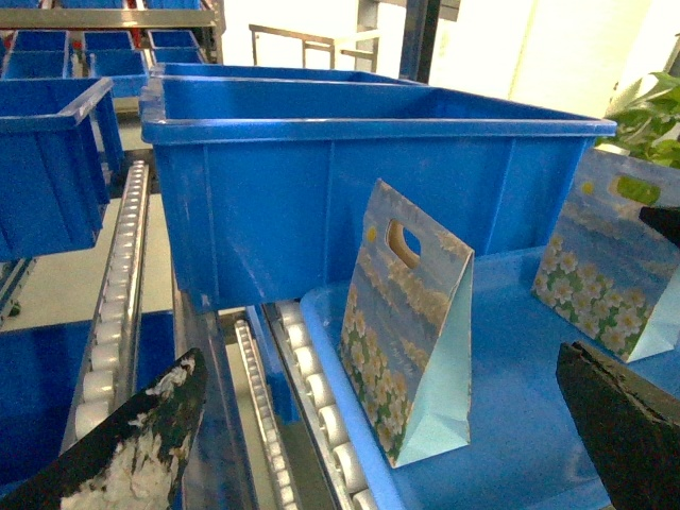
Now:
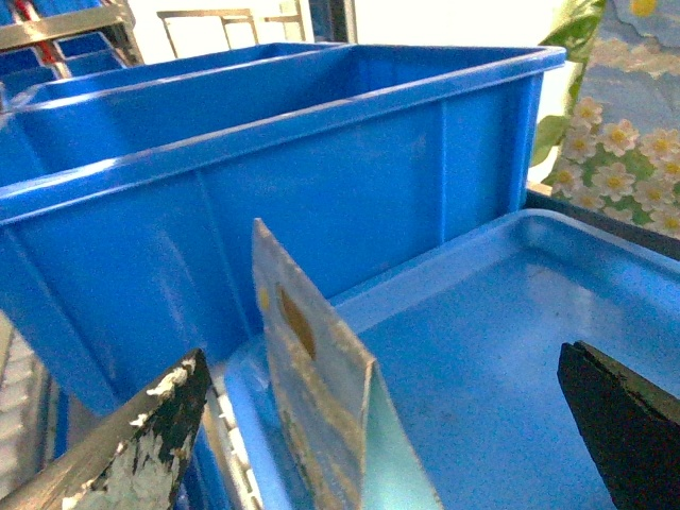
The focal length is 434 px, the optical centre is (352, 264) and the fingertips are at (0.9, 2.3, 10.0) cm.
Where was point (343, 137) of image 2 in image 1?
[433, 146]
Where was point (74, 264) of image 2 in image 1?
[231, 185]
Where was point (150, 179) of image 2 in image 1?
[303, 138]
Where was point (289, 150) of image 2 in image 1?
[395, 144]
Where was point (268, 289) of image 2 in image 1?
[378, 226]
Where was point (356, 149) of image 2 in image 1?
[440, 157]
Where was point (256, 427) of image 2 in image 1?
[327, 344]
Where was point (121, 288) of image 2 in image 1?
[252, 212]
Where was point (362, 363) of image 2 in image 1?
[464, 253]
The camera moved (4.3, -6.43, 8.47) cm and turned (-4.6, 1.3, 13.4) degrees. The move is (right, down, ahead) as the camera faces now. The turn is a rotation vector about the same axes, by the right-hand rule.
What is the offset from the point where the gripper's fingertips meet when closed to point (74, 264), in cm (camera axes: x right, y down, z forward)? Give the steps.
Match in image 1: (231, 185)
Lens distortion: small
Corrected for the turn = (231, 185) rotated by (4.6, -1.3, -13.4) degrees = (199, 180)
Parallax in x = 199 − 74 = 125 px
Pixels from centre = 199 − 352 = -153 px
Depth = (focal length × move right − pixels from centre × move ahead) ÷ parallax = (434 × 4.3 − (-153) × 8.47) ÷ 125 = (1866.2 − (-1295.91)) ÷ 125 = 3162.11 ÷ 125 = 25.3 cm
Right of the camera = (x − centre x) × depth ÷ focal length = (74 − 352) × 25.3 ÷ 434 = -16.2 cm
Down from the camera = (y − centre y) × depth ÷ focal length = (264 − 264) × 25.3 ÷ 434 = 0.0 cm
Offset = (right, down, depth) − fingertips = (-16.2, 0.0, 25.3) − (0.9, 2.3, 10.0) = (-17.1, -2.3, 15.3) cm
Would the fingertips close on that exact spot? no
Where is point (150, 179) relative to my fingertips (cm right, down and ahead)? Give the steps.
Match in image 1: (303, 138)
Lens distortion: small
Corrected for the turn = (303, 138) rotated by (4.6, -1.3, -13.4) degrees = (259, 116)
Parallax in x = 259 − 150 = 109 px
Pixels from centre = 259 − 352 = -93 px
Depth = (focal length × move right − pixels from centre × move ahead) ÷ parallax = (434 × 4.3 − (-93) × 8.47) ÷ 109 = (1866.2 − (-787.71)) ÷ 109 = 2653.91 ÷ 109 = 24.3 cm
Right of the camera = (x − centre x) × depth ÷ focal length = (150 − 352) × 24.3 ÷ 434 = -11.3 cm
Down from the camera = (y − centre y) × depth ÷ focal length = (179 − 264) × 24.3 ÷ 434 = -4.8 cm
Offset = (right, down, depth) − fingertips = (-11.3, -4.8, 24.3) − (0.9, 2.3, 10.0) = (-12.2, -7.1, 14.3) cm
Would the fingertips close on that exact spot? no
